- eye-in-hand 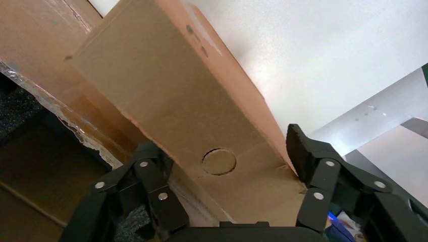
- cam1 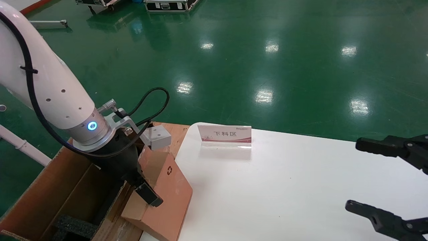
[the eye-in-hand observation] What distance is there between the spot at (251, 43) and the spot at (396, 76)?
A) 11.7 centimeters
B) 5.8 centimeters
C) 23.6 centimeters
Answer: C) 23.6 centimeters
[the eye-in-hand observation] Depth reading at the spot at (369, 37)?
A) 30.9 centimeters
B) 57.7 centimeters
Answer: A) 30.9 centimeters
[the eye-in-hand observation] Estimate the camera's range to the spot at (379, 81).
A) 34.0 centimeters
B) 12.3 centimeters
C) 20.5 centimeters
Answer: A) 34.0 centimeters
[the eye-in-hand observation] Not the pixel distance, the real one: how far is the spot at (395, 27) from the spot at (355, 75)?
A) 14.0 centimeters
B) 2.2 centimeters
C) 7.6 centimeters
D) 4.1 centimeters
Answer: C) 7.6 centimeters
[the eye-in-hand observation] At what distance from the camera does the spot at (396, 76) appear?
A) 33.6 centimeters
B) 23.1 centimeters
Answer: A) 33.6 centimeters
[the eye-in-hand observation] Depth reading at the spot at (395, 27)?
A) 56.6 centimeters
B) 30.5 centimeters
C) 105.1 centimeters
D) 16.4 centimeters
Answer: B) 30.5 centimeters
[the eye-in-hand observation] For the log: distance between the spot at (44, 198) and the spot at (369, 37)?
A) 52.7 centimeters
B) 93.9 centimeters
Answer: A) 52.7 centimeters
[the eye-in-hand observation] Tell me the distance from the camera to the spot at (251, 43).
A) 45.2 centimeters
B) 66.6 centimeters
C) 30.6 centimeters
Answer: C) 30.6 centimeters
